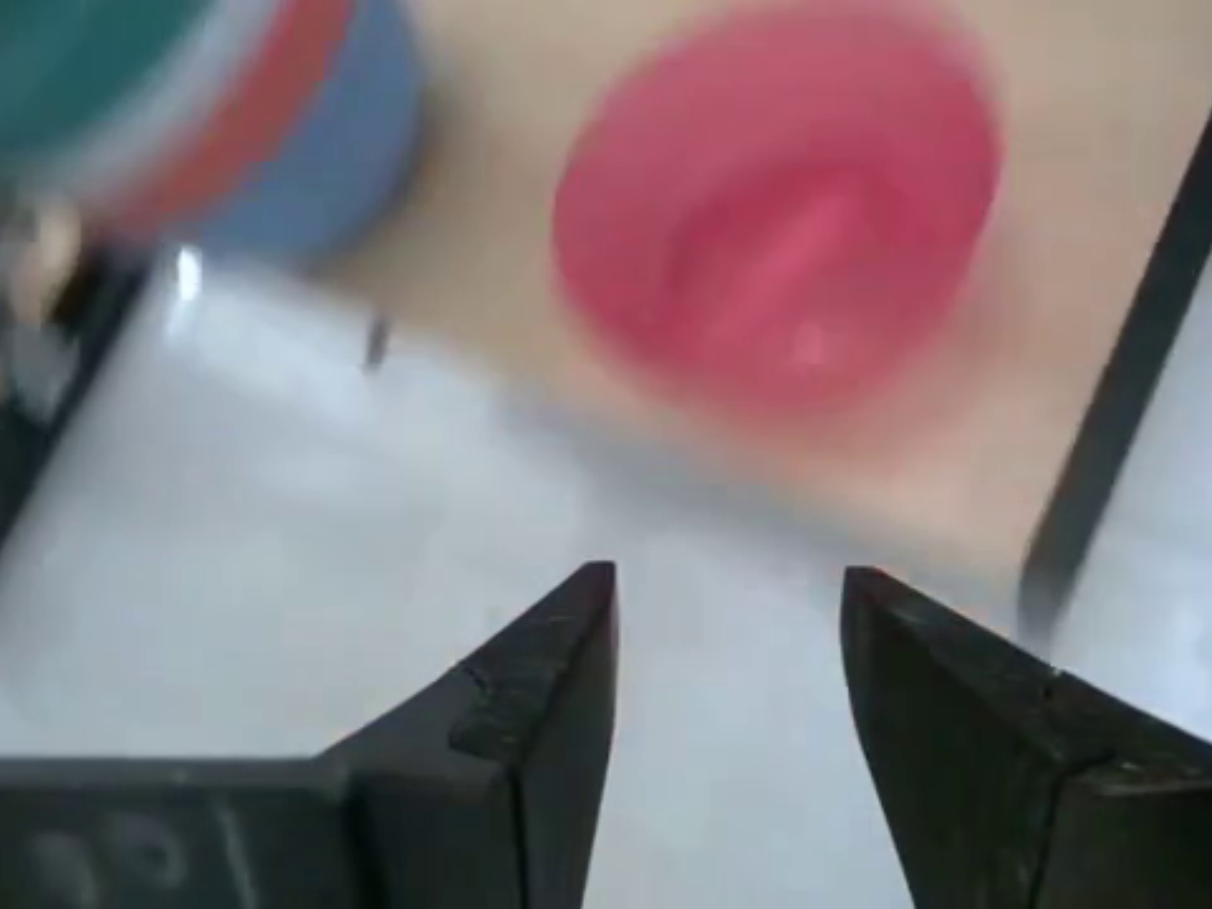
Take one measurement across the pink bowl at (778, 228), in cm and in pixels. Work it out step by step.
Actual size ≈ 11.1 cm
Edge pixels: (631, 78), (948, 311)
Apparent size = √((948 - 631)² + (311 - 78)²) = 393 px
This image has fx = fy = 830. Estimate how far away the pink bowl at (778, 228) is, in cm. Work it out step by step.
Distance = focal length × actual size / apparent size = 830 × 11.1 / 393 = 23.4 cm
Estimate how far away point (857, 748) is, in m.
0.349
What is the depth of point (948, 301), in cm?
22.0
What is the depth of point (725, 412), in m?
0.247
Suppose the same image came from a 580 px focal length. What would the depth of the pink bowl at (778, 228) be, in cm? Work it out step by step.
Distance = focal length × actual size / apparent size = 580 × 11.1 / 393 = 16.4 cm
